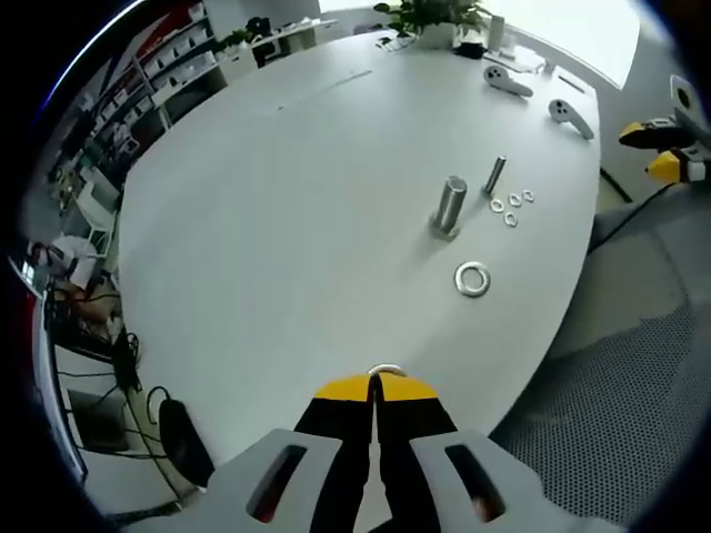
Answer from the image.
- Camera distance of the large washer seen at <472, 279>?
- 213 mm.
- If you stretched a string from the thinner bolt seen at <492, 177> straight to the thick threaded stud seen at <448, 208>, how long would it be?
- 88 mm.
- Looking from the camera, how much further away is pixel <434, 106> than the thick threaded stud seen at <448, 208>?
- 149 mm.
- Looking at this photo, is the white worktop seen at <278, 200> farther from the camera than the thinner bolt seen at <492, 177>?
- Yes.
- What's the depth to pixel <312, 113>?
- 356 mm.
- How far from the camera would you say pixel <333, 302> is?
- 215 mm.
- Let me know the depth of pixel <344, 163>.
- 287 mm.
